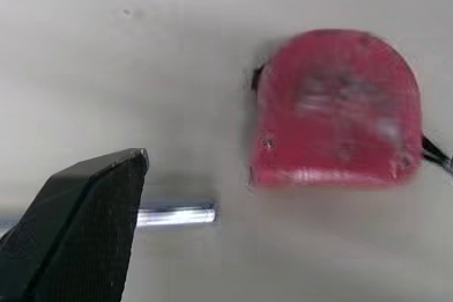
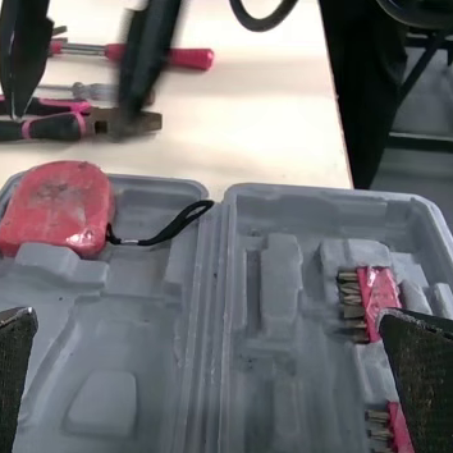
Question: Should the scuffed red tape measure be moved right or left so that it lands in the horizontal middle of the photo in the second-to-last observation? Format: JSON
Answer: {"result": "left"}

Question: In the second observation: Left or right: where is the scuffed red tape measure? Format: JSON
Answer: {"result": "left"}

